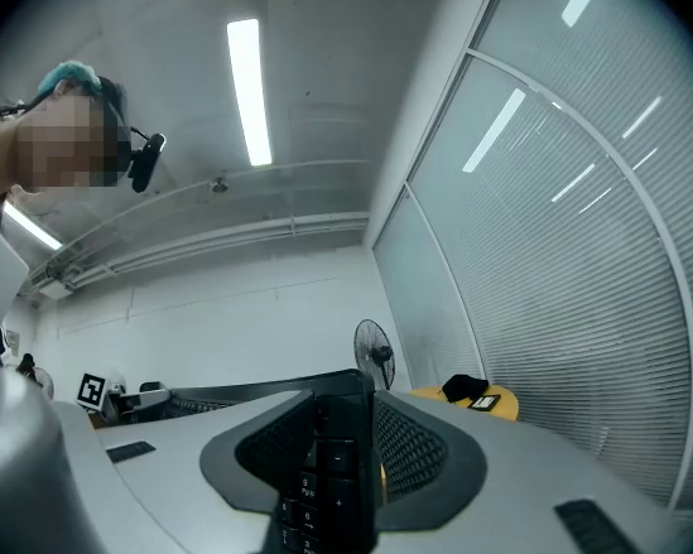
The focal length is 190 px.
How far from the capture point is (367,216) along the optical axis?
2.345 metres

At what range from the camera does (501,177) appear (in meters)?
0.741

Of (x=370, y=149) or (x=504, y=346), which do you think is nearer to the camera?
(x=504, y=346)

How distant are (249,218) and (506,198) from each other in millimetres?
2701

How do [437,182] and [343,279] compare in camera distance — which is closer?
[437,182]

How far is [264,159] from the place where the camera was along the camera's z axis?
1.456 metres

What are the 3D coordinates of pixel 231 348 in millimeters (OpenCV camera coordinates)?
(-1317, 796, 1896)

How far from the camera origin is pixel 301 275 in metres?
2.403

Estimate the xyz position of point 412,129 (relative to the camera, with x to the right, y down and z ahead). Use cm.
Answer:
(49.6, -115.4, 126.2)

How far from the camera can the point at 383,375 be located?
1737 mm

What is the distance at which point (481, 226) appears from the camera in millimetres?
923

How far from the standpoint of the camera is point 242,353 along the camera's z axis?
6.207ft

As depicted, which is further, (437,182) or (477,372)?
(437,182)

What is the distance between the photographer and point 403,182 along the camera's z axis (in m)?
1.532

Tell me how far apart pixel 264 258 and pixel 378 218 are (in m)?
1.532

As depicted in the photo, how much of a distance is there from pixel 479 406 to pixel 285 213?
2.773m

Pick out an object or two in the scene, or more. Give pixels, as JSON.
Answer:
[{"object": "keyboard", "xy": [331, 475]}]

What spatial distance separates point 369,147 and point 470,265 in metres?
1.760
